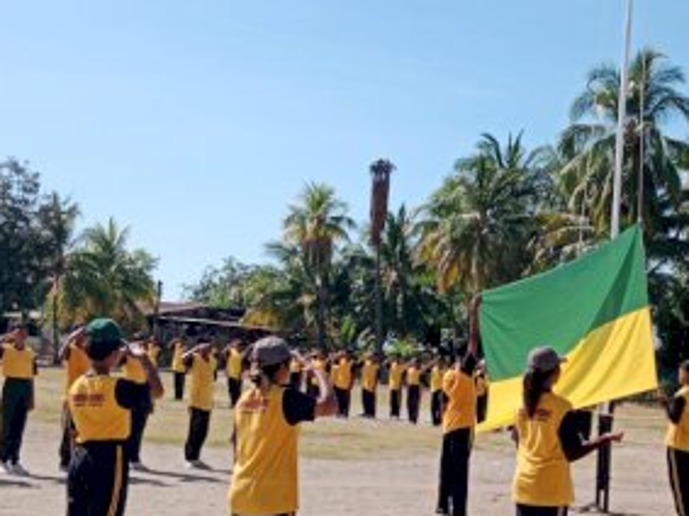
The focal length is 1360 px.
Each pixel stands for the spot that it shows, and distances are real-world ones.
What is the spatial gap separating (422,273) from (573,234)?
47.2ft

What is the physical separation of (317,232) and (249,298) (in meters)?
7.14

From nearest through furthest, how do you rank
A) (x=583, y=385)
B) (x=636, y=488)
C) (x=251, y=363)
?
(x=251, y=363), (x=583, y=385), (x=636, y=488)

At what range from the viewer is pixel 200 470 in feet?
66.3

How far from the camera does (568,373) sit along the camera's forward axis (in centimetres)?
1429

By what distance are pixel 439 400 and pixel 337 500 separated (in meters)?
17.8

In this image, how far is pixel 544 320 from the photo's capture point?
14.5 meters

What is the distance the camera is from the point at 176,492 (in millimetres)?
17091

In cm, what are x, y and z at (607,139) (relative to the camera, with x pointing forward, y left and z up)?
(5741, -1118, 505)

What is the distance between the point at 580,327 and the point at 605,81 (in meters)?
44.6

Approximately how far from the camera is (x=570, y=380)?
46.8 ft

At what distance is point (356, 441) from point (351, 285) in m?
41.9

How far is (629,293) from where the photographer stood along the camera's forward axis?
1443 cm

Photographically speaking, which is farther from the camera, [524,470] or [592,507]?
[592,507]

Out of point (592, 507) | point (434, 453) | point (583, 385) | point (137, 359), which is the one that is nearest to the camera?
point (137, 359)

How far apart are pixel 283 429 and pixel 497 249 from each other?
5257cm

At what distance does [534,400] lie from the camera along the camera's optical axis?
29.5ft

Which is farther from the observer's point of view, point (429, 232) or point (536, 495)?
point (429, 232)

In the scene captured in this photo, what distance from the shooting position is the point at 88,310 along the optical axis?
229 ft

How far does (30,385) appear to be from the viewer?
18876mm

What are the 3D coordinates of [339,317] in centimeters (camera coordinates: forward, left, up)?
(6938, 20, -303)

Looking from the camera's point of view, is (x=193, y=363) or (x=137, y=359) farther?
(x=193, y=363)

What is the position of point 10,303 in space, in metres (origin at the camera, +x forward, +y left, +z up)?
(69.15, 16.16, -2.27)
